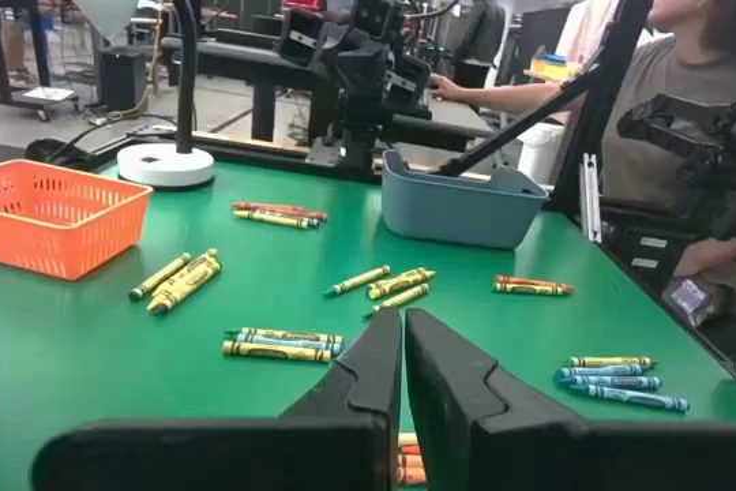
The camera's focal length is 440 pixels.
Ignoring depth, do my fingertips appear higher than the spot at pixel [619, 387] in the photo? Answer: yes
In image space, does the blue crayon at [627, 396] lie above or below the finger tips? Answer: below
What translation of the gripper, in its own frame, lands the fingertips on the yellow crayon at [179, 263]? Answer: left by 7.2 inches, then down by 3.8 inches, then forward by 11.2 inches
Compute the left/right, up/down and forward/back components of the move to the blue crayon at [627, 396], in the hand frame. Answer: right by 7.6 inches, then down by 6.6 inches, then forward by 7.3 inches
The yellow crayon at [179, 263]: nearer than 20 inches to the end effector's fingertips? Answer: yes
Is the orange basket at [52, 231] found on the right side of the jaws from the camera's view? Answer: no
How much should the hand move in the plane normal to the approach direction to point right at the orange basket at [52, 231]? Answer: left by 10.0 inches, then down by 1.9 inches
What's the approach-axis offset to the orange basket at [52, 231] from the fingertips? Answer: 9.0 inches
